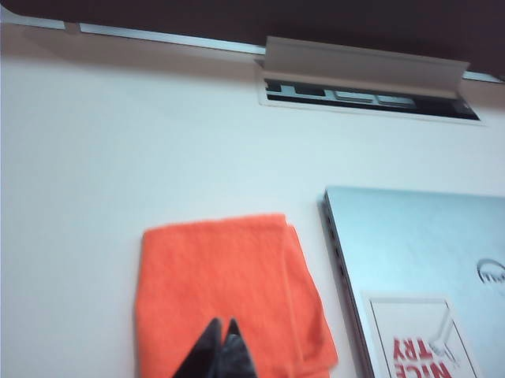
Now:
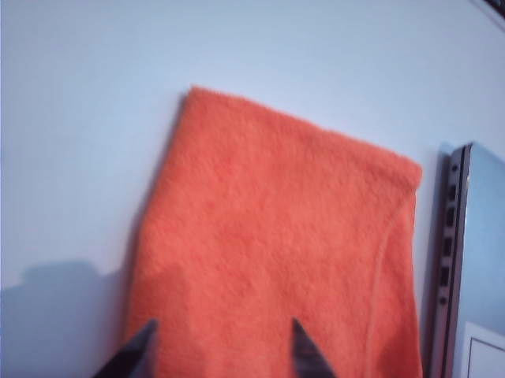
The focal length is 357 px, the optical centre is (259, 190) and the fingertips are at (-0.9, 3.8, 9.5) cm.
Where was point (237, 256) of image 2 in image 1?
[191, 303]
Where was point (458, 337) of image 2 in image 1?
[358, 302]
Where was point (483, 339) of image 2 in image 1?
[381, 298]
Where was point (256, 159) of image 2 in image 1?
[186, 250]
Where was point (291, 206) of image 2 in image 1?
[215, 266]
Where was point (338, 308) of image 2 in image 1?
[264, 312]
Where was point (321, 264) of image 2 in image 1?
[245, 291]
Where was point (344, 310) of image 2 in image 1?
[269, 313]
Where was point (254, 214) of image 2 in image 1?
[194, 278]
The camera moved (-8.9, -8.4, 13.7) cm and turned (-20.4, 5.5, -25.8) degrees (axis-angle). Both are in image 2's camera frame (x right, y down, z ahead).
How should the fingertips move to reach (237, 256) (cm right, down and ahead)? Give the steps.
Same point in image 1: (191, 303)
Lens distortion: small
With the camera's turn undone = (191, 303) rotated by (20.4, -5.5, 25.8) degrees = (144, 130)
Parallax in y = 130 - 256 = -126 px
Pixels from centre = 130 - 190 = -60 px
Depth = (focal length · move down - pixels from centre · move ahead) / parallax = (357 · (-8.4) - (-60) · 13.7) / (-126) = (-2998.8 - (-822)) / (-126) = -2176.8 / (-126) = 17.3 cm
Right of the camera = (x - centre x) · depth / focal length = (237 - 259) · 17.3 / 357 = -1.1 cm
Down from the camera = (y - centre y) · depth / focal length = (256 - 190) · 17.3 / 357 = 3.2 cm
From the fingertips = (right, down, depth) - fingertips = (-1.1, 3.2, 17.3) - (-0.9, 3.8, 9.5) = (-0.2, -0.6, 7.8) cm
Between the fingers? no
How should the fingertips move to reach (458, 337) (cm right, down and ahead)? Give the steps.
Same point in image 1: (358, 302)
Lens distortion: small
With the camera's turn undone = (358, 302) rotated by (20.4, -5.5, 25.8) degrees = (291, 196)
Parallax in x = 291 - 458 = -167 px
Pixels from centre = 291 - 259 = 32 px
Depth = (focal length · move right - pixels from centre · move ahead) / parallax = (357 · (-8.9) - 32 · 13.7) / (-167) = (-3177.3 - 438.4) / (-167) = -3615.7 / (-167) = 21.7 cm
Right of the camera = (x - centre x) · depth / focal length = (458 - 259) · 21.7 / 357 = 12.1 cm
Down from the camera = (y - centre y) · depth / focal length = (337 - 190) · 21.7 / 357 = 8.9 cm
From the fingertips = (right, down, depth) - fingertips = (12.1, 8.9, 21.7) - (-0.9, 3.8, 9.5) = (13.0, 5.1, 12.2) cm
Between the fingers? no
